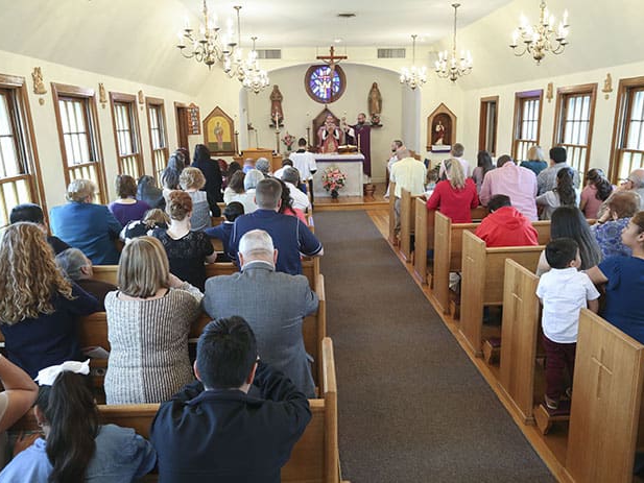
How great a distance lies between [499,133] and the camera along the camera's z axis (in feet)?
31.2

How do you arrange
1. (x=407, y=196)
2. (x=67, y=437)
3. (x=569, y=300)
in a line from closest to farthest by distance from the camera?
(x=67, y=437) < (x=569, y=300) < (x=407, y=196)

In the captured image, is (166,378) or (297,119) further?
(297,119)

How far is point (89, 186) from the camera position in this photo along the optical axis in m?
3.57

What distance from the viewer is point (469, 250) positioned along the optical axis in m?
3.78

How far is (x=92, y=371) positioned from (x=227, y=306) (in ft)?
3.44

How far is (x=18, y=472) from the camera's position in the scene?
1.34 metres

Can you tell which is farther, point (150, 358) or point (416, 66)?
point (416, 66)

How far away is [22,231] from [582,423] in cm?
263

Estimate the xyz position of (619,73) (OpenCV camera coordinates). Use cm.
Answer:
(363, -205, 592)

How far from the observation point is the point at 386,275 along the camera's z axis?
18.6 feet

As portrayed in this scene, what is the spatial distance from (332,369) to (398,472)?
1204 mm

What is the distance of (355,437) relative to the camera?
283 cm

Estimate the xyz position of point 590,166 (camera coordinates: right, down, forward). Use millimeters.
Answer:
(3605, -1010, 6538)

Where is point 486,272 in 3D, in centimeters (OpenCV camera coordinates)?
(119, 23, 354)

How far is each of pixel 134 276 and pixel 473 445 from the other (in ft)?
6.64

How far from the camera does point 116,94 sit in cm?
651

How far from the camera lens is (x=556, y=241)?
254 centimetres

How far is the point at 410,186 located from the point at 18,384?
5.32m

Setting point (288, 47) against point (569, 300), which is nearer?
point (569, 300)

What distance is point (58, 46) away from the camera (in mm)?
4817

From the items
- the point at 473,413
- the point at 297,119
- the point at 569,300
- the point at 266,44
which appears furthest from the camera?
the point at 297,119

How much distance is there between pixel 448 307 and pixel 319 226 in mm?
3897
